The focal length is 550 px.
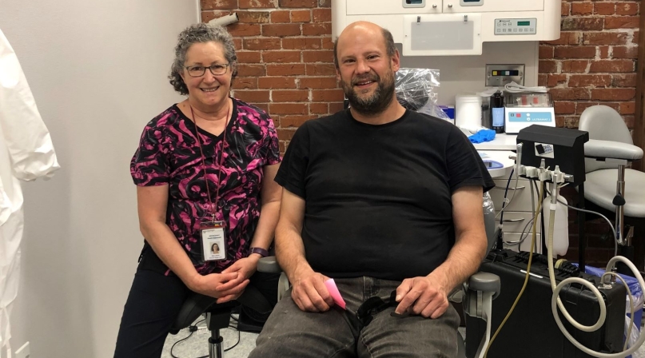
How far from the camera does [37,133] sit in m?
1.34

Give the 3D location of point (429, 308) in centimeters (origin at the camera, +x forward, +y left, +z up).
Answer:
(137, -27, -32)

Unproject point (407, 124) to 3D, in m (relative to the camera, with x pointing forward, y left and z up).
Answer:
(1.67, -0.26, 0.17)

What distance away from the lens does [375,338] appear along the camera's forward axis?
1.36 m

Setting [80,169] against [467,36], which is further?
[467,36]

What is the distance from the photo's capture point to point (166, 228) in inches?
65.6

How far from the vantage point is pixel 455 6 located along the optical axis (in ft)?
8.63

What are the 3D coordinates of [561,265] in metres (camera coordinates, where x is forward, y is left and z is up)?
(1.88, -0.82, -0.30)

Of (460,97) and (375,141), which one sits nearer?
(375,141)

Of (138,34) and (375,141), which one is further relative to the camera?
(138,34)

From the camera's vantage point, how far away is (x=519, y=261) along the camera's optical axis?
1993 millimetres

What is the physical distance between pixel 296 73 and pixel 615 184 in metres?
1.73

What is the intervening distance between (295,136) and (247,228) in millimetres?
334

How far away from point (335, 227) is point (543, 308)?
0.82m

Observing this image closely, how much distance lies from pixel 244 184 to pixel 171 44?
1.32 metres

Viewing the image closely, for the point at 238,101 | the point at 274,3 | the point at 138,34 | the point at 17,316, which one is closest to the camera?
the point at 17,316

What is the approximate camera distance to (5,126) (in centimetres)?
128

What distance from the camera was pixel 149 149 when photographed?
1660 millimetres

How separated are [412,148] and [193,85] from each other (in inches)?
27.5

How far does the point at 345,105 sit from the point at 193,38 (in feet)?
3.05

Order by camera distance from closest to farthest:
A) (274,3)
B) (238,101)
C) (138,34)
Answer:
(238,101)
(138,34)
(274,3)

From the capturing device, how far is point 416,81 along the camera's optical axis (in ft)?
8.19

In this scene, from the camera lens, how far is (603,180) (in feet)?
8.47
